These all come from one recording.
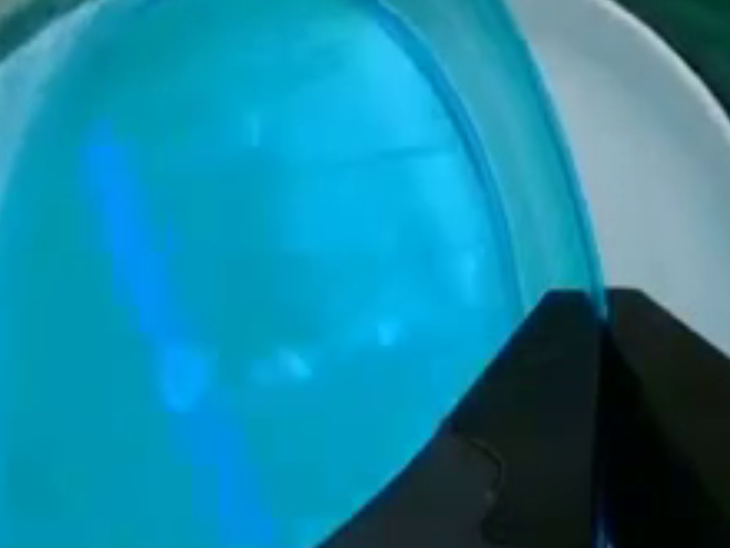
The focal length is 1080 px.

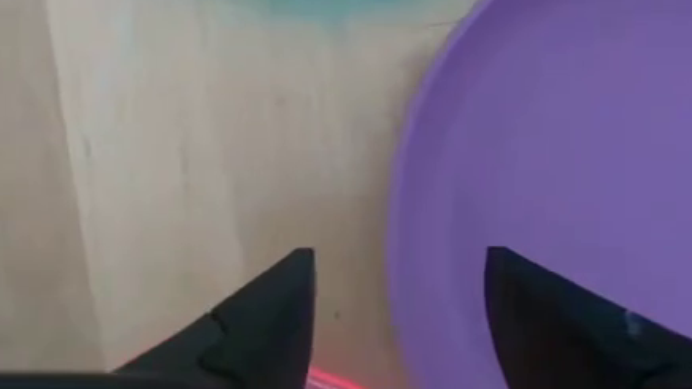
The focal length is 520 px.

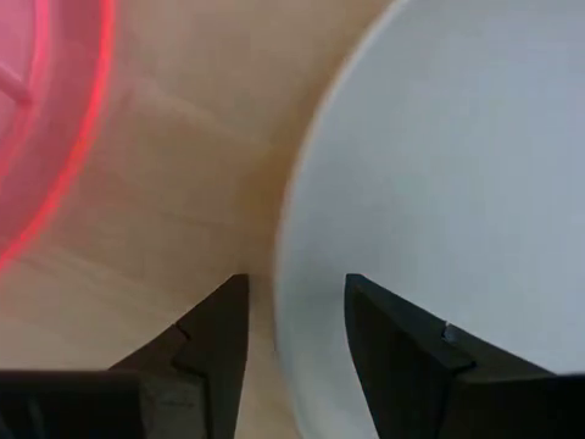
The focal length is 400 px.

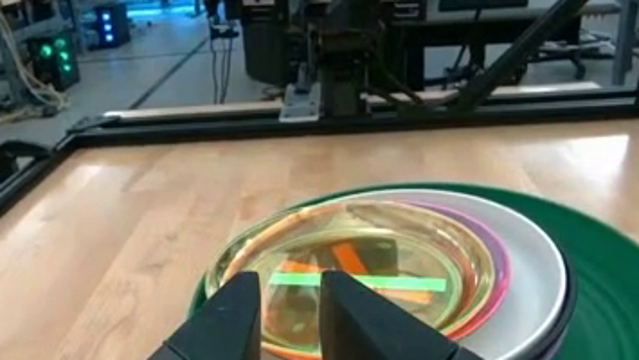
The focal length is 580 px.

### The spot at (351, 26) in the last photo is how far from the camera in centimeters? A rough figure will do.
62

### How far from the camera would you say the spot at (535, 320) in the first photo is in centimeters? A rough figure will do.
10

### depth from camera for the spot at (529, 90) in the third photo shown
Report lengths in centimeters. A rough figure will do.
11

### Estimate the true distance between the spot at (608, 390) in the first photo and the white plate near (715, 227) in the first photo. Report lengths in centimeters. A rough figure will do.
11

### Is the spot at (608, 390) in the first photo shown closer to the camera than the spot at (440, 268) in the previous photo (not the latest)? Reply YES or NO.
YES

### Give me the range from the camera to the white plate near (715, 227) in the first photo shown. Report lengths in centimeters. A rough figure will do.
18

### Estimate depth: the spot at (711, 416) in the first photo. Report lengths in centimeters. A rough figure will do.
8

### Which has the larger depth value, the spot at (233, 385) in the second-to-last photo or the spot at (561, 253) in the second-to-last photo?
spot at (561, 253) in the second-to-last photo

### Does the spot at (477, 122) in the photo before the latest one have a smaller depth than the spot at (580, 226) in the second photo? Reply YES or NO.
YES

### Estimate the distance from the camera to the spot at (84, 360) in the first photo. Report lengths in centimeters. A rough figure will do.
16

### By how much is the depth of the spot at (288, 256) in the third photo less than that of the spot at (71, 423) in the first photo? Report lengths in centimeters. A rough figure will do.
6

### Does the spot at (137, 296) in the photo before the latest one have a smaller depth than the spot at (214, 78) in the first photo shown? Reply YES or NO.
YES

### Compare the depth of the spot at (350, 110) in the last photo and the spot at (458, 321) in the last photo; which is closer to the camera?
spot at (458, 321) in the last photo

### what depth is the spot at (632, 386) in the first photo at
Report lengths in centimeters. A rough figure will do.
8

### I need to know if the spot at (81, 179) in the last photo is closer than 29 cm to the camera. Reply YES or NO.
NO

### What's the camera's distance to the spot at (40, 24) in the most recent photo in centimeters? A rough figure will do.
429

